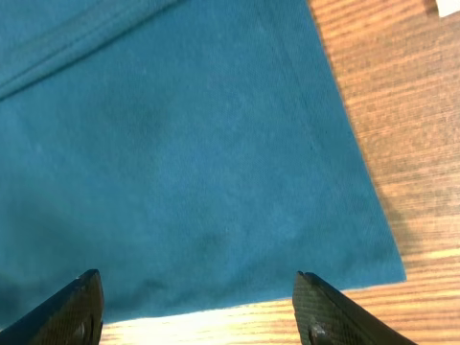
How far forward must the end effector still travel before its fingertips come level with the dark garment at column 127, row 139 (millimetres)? Still 122 millimetres.
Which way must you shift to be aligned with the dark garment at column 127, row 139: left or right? Left!
